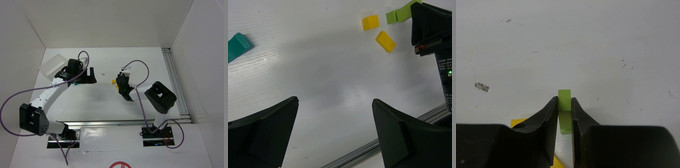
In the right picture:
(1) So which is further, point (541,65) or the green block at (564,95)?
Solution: point (541,65)
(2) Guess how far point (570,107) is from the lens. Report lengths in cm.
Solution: 13.2
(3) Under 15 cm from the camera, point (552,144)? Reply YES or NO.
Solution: YES
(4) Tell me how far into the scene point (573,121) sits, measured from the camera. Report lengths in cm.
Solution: 8.6
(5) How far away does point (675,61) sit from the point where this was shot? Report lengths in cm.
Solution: 25.0
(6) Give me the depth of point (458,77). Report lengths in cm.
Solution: 26.6
